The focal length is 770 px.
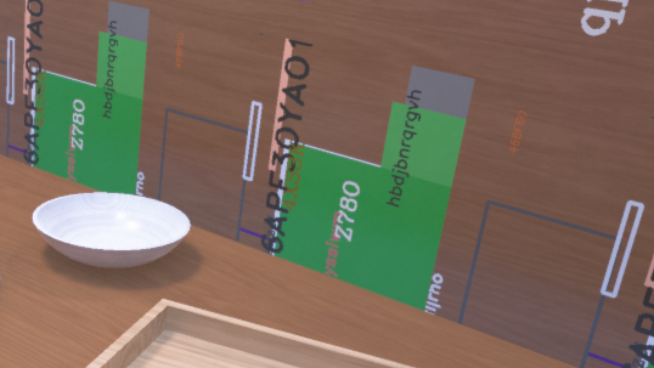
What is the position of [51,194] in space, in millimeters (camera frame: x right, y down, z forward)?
(-276, 11, 760)

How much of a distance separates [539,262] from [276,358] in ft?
0.937

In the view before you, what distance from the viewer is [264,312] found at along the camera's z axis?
0.593m

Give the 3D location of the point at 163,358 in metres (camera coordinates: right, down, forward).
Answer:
(-0.108, 0.115, 0.501)

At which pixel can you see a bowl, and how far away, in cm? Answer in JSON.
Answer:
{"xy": [111, 228], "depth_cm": 68.5}

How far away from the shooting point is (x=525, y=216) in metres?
0.693

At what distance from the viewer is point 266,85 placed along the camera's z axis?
792 millimetres

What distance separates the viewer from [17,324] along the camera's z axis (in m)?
0.517

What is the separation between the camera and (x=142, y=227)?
68.9cm

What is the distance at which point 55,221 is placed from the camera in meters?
0.653

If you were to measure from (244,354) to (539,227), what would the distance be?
0.303 meters

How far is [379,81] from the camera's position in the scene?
733mm

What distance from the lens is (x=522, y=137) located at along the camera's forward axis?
0.681 meters
